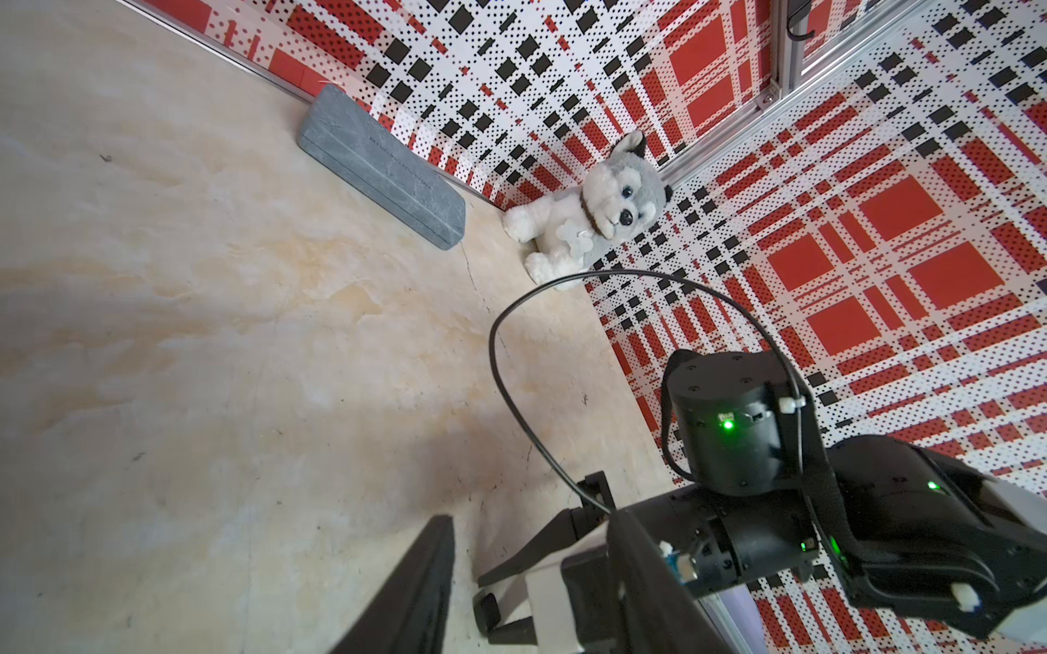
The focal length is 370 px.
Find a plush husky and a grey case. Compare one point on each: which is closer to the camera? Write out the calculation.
Plush husky: pixel (579, 221), depth ≈ 52.2 cm
Grey case: pixel (343, 137), depth ≈ 31.0 cm
Comparison: 31.0 < 52.2
Closer to the camera: grey case
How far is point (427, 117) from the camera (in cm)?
47.5
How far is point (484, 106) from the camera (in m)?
0.487
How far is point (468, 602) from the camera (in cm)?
24.1
